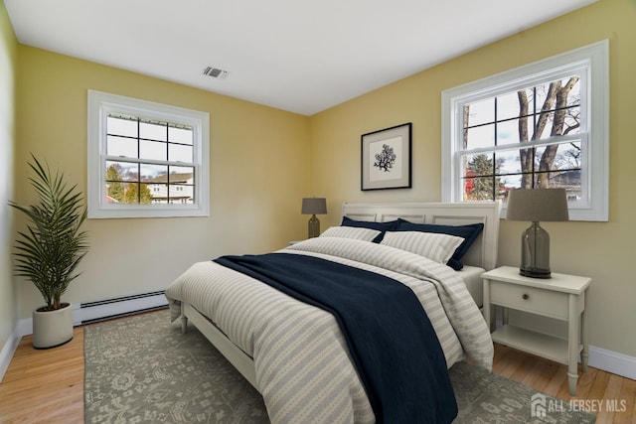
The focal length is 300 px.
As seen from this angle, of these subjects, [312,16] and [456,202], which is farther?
[456,202]

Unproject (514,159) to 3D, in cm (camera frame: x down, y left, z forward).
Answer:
(-46, -172, 262)

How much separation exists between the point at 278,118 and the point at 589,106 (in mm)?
3427

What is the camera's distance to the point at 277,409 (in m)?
1.19

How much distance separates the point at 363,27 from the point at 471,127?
141 cm

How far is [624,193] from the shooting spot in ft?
6.63

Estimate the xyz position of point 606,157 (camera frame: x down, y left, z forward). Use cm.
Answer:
(-38, -201, 208)

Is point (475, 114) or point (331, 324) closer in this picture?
point (331, 324)

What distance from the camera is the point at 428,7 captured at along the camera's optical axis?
85.9 inches

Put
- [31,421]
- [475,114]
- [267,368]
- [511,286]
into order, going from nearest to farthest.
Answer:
1. [267,368]
2. [31,421]
3. [511,286]
4. [475,114]

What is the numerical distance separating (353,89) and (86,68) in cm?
283

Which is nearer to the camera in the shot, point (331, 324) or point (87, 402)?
point (331, 324)

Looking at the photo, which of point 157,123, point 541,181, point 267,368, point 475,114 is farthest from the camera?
point 157,123

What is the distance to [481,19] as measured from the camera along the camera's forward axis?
7.59 ft

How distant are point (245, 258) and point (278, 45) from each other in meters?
1.91

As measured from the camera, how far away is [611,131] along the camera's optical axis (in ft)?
6.80

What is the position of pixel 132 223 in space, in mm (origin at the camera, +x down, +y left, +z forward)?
(129, 1997, 3225)

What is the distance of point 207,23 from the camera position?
237 centimetres

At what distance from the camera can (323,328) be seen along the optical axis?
4.37 feet

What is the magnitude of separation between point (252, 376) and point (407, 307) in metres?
0.91

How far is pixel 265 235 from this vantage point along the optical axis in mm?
4250

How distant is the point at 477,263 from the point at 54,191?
3.89 m

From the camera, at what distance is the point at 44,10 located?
223 cm
